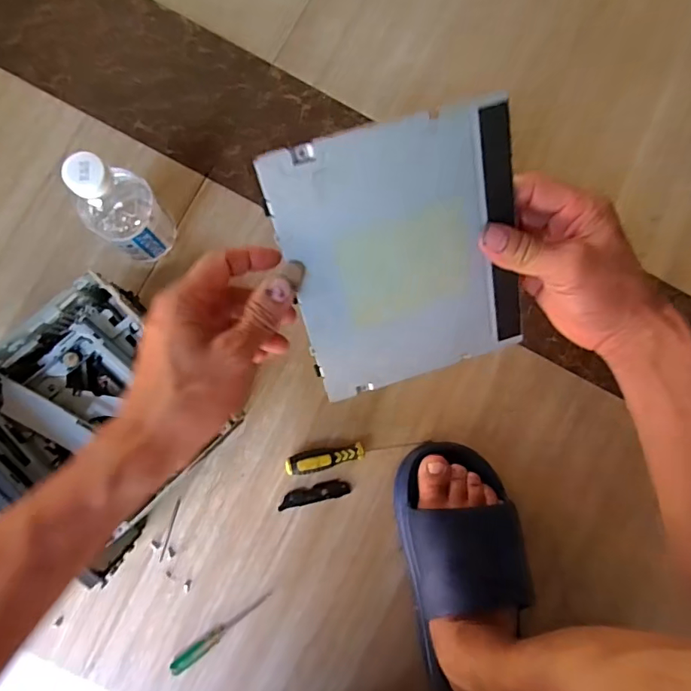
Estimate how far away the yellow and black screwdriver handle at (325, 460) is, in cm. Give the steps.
Opposite edges: (284, 467), (364, 447)
Real span across the view ≈ 8.5 cm
Span in pixels = √((364 - 284)² + (467 - 447)²) = 82 px
Focal length ≈ 480 px
Distance = focal length × real span / span in pixels = 480 × 8.5 / 82 = 49.8 cm
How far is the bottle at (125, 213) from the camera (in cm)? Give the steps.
Opposite edges: (60, 168), (174, 242)
Real span across the view ≈ 12.3 cm
Span in pixels = √((174 - 60)² + (242 - 168)²) = 136 px
Distance = focal length × real span / span in pixels = 480 × 12.3 / 136 = 43.4 cm
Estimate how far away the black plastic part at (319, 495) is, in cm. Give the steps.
Opposite edges: (278, 506), (351, 488)
Real span across the view ≈ 8.0 cm
Span in pixels = √((351 - 278)² + (506 - 488)²) = 75 px
Distance = focal length × real span / span in pixels = 480 × 8.0 / 75 = 51.2 cm
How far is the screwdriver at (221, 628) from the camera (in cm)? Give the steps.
Opposite edges: (171, 673), (270, 591)
Real span across the view ≈ 13.1 cm
Span in pixels = √((270 - 171)² + (673 - 591)²) = 129 px
Distance = focal length × real span / span in pixels = 480 × 13.1 / 129 = 48.7 cm
